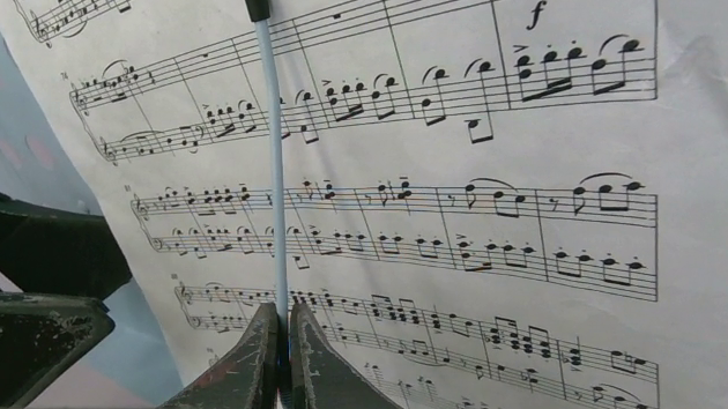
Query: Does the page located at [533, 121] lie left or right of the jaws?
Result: right
